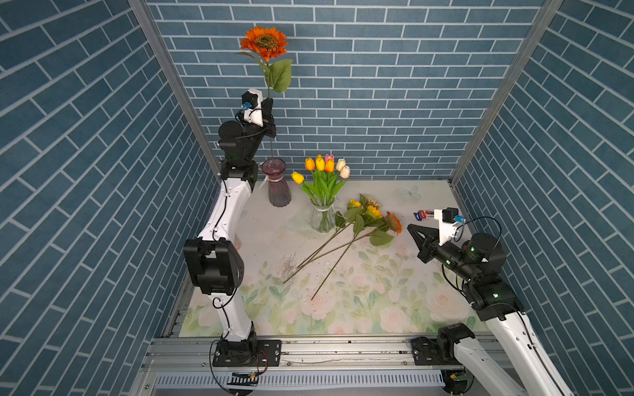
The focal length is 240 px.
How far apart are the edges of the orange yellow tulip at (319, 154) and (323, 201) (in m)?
0.182
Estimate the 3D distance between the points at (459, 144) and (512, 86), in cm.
28.9
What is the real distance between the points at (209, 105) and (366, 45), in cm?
63.2
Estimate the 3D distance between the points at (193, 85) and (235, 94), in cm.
15.2
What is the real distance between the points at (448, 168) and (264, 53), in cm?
101.9
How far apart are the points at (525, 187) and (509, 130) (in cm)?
22.7
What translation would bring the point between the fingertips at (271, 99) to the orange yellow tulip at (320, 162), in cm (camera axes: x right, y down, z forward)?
14.0, 16.3, 14.4
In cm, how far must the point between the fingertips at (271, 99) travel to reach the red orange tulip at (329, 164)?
27.5
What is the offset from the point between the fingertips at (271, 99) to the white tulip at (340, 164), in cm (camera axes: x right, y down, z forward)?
21.1, 16.8, 15.2
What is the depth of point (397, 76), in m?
0.876
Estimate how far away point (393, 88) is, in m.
0.913
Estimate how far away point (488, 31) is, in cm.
77.4
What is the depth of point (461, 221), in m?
0.562
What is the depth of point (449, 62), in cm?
84.7
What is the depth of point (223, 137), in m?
0.573
